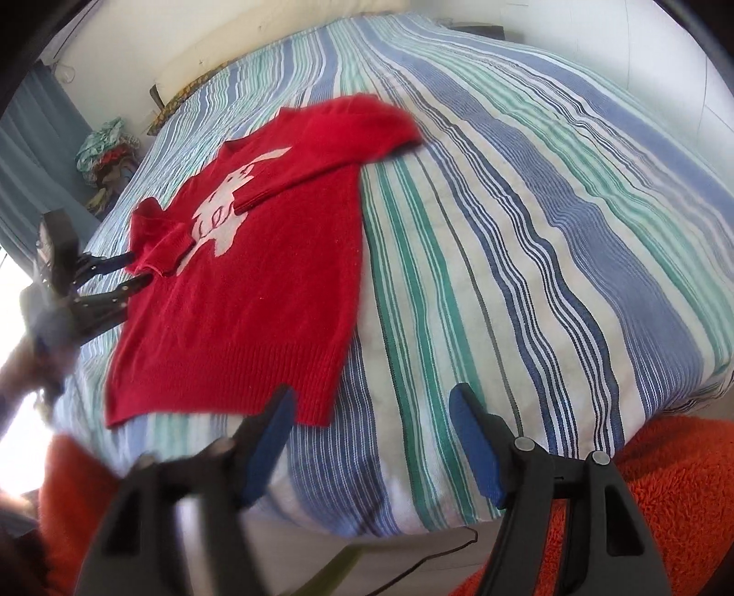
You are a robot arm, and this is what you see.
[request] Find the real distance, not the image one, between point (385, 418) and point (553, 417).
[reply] about 8.6 centimetres
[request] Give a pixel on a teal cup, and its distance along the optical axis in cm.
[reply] no teal cup in view
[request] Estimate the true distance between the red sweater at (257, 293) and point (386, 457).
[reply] about 14.9 centimetres
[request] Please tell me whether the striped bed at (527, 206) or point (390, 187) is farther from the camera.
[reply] point (390, 187)
